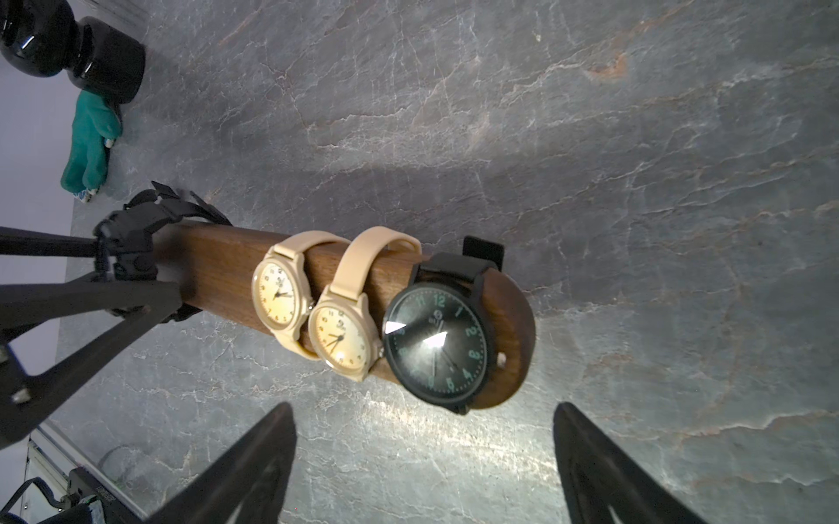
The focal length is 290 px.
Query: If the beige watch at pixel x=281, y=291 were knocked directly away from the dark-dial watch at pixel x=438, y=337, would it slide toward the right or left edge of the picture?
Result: left
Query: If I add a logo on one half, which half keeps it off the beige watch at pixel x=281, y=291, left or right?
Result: right
